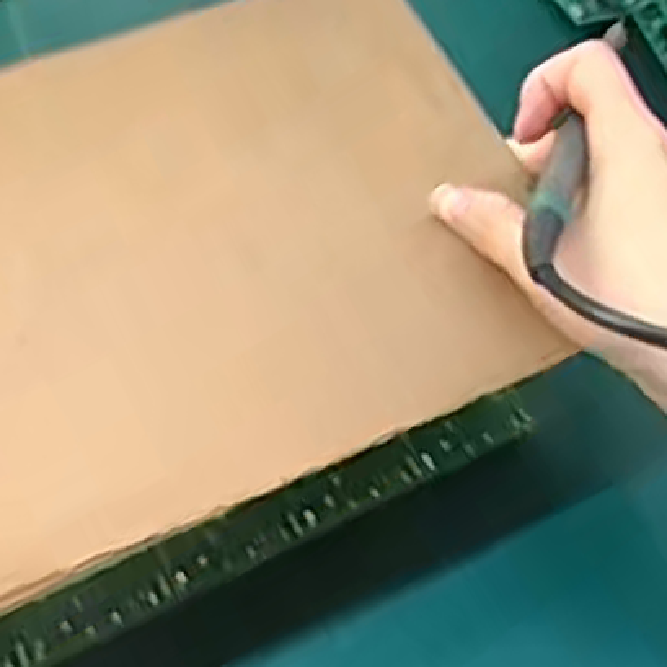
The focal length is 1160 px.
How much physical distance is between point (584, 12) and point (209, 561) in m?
0.36

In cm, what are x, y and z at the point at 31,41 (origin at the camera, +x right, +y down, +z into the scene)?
(-17.9, -17.7, 70.8)

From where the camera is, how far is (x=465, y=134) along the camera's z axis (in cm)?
40.7

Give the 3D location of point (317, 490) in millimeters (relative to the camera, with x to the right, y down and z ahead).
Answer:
(-4, 53, 413)

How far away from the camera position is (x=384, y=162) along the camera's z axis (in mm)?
401

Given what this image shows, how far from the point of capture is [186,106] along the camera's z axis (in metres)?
0.41

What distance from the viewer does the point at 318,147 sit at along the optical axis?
40.3 cm

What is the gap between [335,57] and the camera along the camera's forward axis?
1.389 ft

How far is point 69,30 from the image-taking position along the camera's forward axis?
28.02 inches

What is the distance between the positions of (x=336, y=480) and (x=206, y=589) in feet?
0.18

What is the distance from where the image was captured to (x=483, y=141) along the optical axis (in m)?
0.41

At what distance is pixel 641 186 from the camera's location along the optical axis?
1.105ft

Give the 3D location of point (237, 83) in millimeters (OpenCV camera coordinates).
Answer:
(-34, -90, 415)

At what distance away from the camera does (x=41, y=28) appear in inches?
27.90
